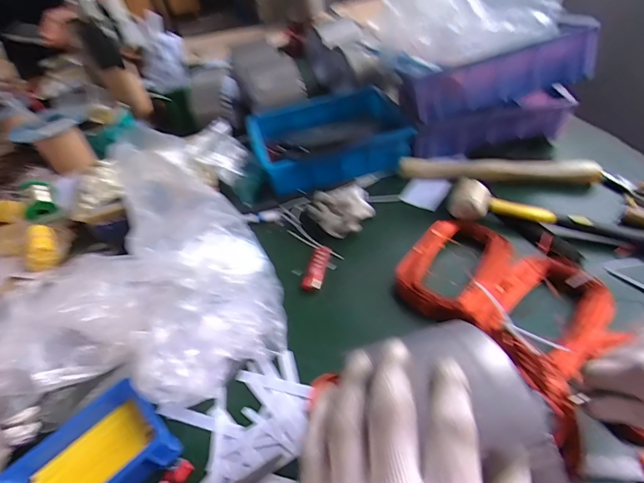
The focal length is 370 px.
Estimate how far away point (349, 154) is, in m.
0.710
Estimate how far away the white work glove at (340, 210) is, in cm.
62.9
